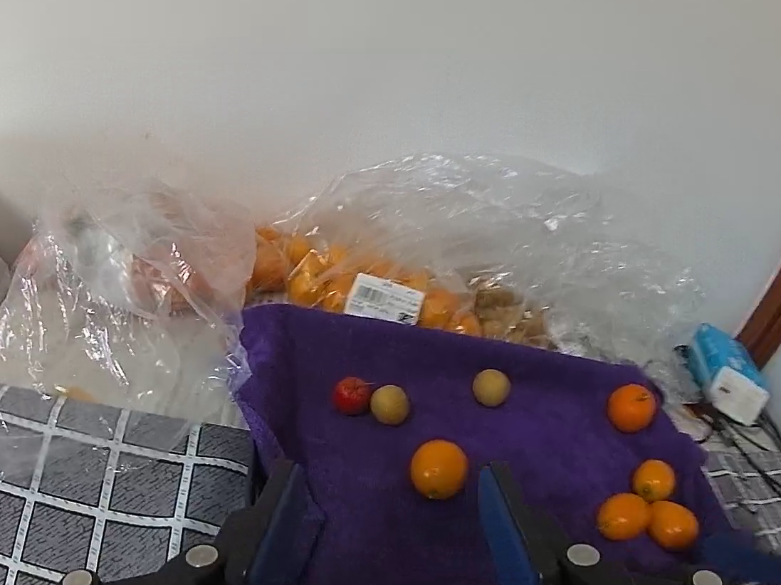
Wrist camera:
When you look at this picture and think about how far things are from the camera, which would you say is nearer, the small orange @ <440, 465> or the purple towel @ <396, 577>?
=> purple towel
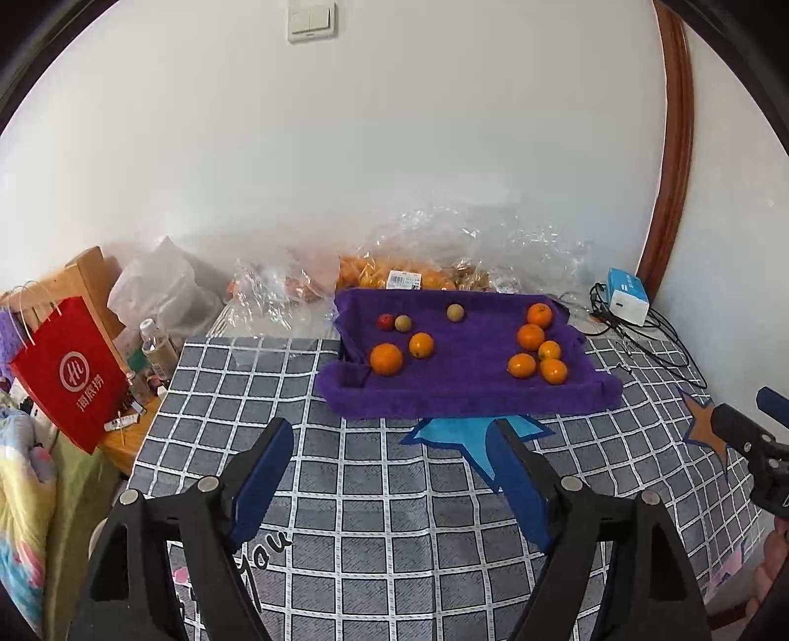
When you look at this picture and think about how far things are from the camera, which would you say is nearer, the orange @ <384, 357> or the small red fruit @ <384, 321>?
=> orange
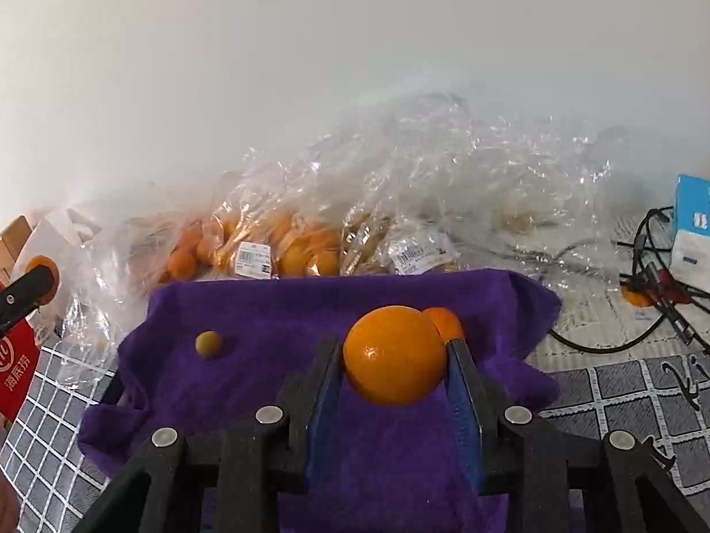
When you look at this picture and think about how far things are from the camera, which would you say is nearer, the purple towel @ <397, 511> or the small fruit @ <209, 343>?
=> purple towel
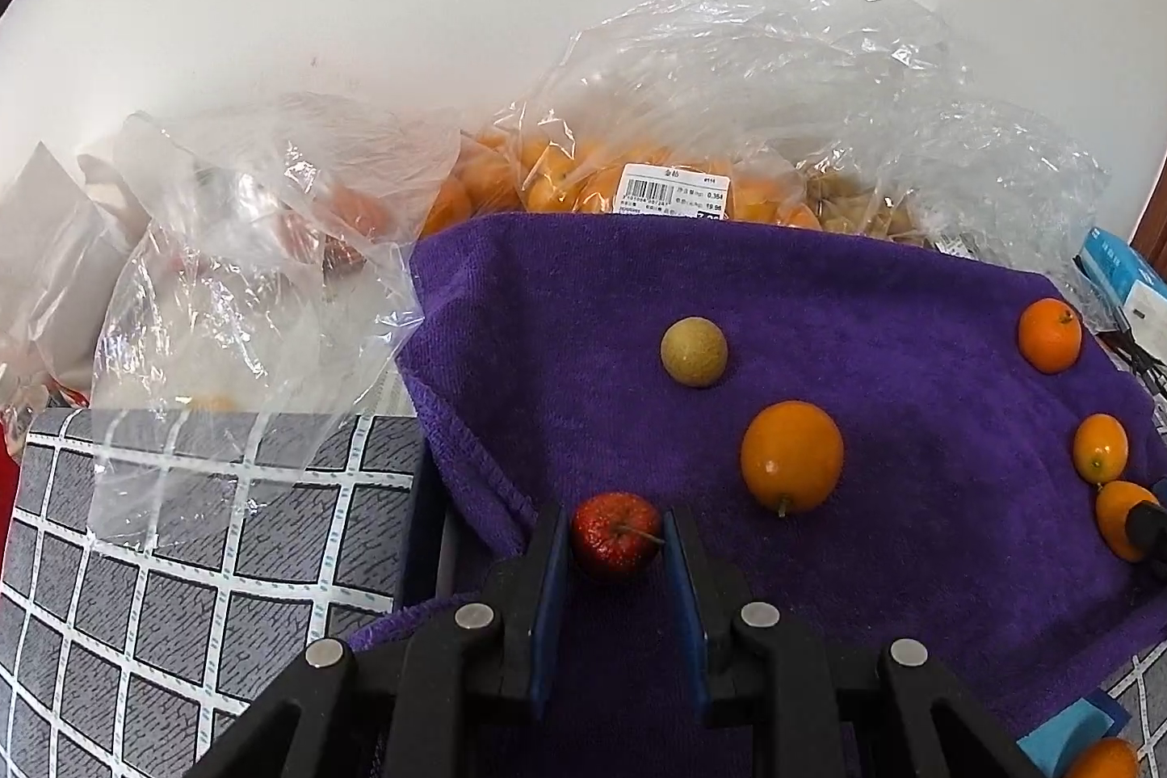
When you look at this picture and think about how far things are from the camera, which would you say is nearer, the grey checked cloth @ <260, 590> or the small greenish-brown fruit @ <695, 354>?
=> grey checked cloth
